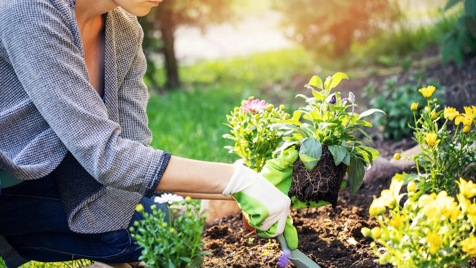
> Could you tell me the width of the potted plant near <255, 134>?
0.125 m
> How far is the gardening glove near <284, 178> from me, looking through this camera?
1.209 m
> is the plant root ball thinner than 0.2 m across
yes
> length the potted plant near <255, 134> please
0.257 m
